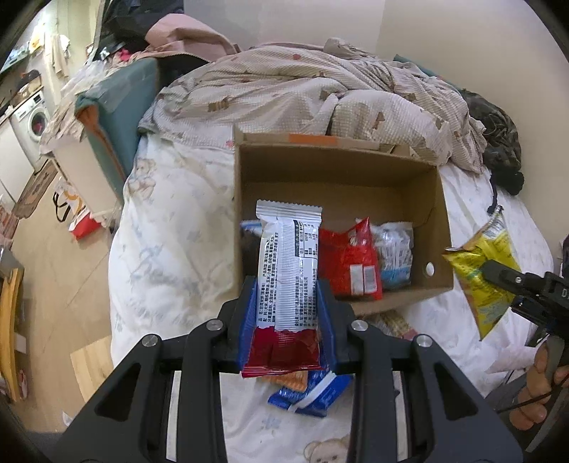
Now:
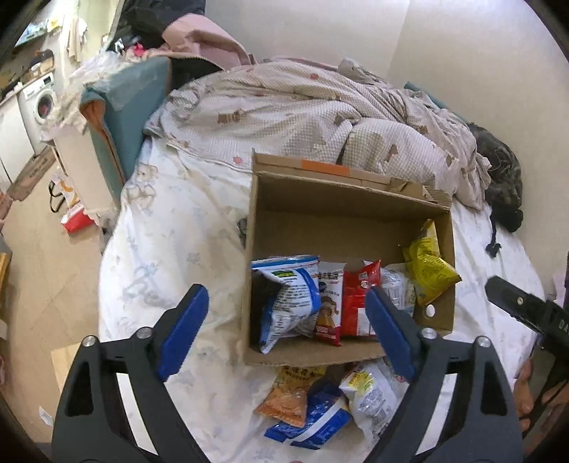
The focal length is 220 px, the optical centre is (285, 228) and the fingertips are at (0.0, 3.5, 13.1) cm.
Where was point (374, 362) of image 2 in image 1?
[372, 322]
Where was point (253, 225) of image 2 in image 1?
[238, 193]
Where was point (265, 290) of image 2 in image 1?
[254, 249]
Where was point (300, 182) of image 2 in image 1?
[281, 148]
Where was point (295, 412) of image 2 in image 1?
[296, 376]
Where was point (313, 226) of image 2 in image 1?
[302, 192]
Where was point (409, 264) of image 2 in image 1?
[403, 224]
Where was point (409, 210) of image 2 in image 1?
[395, 169]
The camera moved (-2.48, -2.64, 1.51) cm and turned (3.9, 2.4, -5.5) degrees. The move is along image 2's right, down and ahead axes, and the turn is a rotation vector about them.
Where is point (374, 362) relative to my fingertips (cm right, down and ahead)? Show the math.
Match in image 1: (372, 322)
Lens distortion: too large to triangulate
Depth ≈ 22.3 cm
Right of the camera ≈ 11.2 cm
Down from the camera ≈ 17.0 cm
From the fingertips = (right, down, depth) − fingertips = (11.2, 17.0, 22.3) − (0.0, 3.5, 13.1) = (11.2, 13.5, 9.2) cm
Between the fingers? no
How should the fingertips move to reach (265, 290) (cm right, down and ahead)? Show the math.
Match in image 1: (254, 249)
Lens distortion: small
Corrected for the turn = (254, 249) rotated by (-3.9, -2.4, 5.5) degrees = (242, 261)
Shift in y = 261 − 290 = -29 px
Pixels from centre = 261 − 228 = 33 px
Depth = (focal length × move down − pixels from centre × move ahead) ÷ shift = (220 × (-2.64) − 33 × 1.51) ÷ (-29) = (-580.8 − 49.83) ÷ (-29) = -630.63 ÷ (-29) = 21.7 cm
Right of the camera ≈ -2.1 cm
Down from the camera ≈ 6.3 cm
From the fingertips = (right, down, depth) − fingertips = (-2.1, 6.3, 21.7) − (0.0, 3.5, 13.1) = (-2.1, 2.8, 8.6) cm
Between the fingers? no
